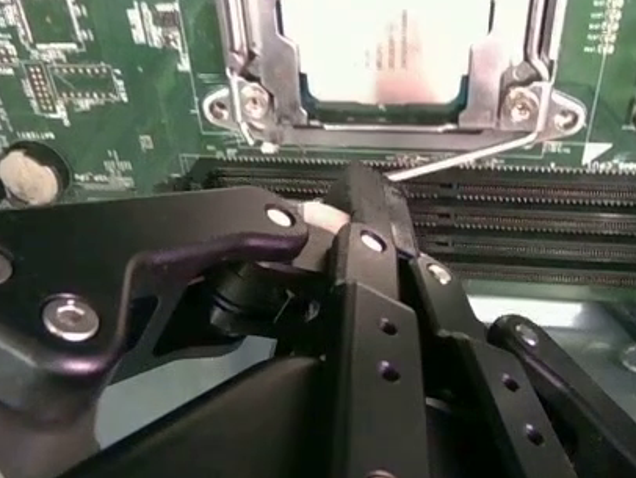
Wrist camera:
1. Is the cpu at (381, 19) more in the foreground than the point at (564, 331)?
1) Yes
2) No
1)
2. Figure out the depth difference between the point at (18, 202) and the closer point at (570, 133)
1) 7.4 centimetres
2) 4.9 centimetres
2)
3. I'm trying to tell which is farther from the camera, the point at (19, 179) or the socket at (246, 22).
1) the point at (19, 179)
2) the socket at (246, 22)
1)
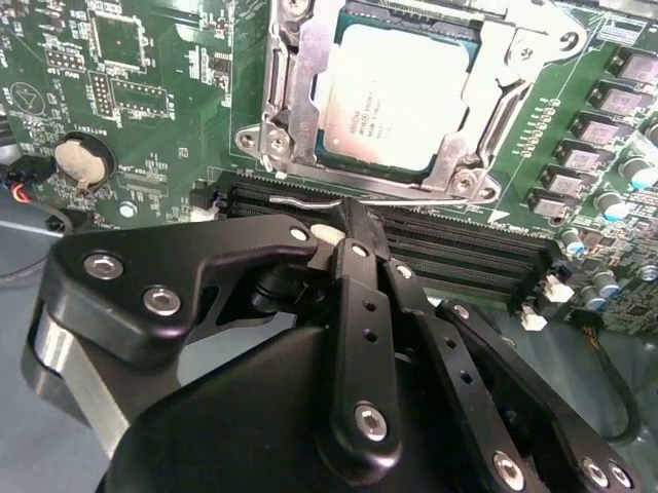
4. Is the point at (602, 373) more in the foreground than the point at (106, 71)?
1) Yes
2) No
2)
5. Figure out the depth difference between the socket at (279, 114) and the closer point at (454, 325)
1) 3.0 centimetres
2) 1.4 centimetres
1)
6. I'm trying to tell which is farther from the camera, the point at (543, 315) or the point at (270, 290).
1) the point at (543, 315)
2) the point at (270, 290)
1)
